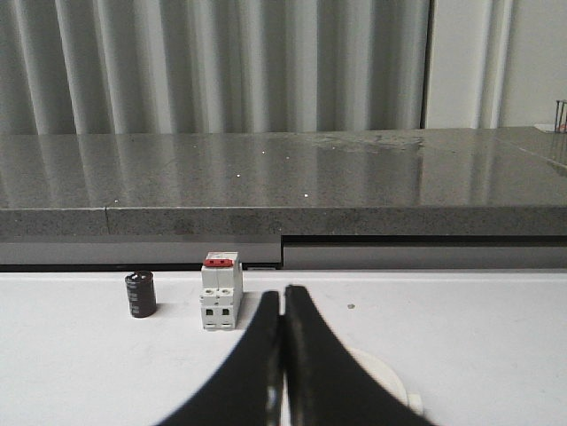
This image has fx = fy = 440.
The spot at 175,358 — depth, in cm? Reply in plain English.

The spot at 175,358 is at a depth of 43.5 cm.

Give me the range from the camera to the spot at 51,253. Use cm. Reply in plain English.

From the viewpoint of this photo, the spot at 51,253 is 61.5 cm away.

Tell me how far into the scene the spot at 530,75 sits, measured from the camera. Use cm. Reply in plain English.

The spot at 530,75 lies at roughly 105.8 cm from the camera.

Give the 3D distance separating the spot at 415,242 and the spot at 51,253. Use cm. Reply in plain English.

The distance of the spot at 415,242 from the spot at 51,253 is about 50.2 cm.

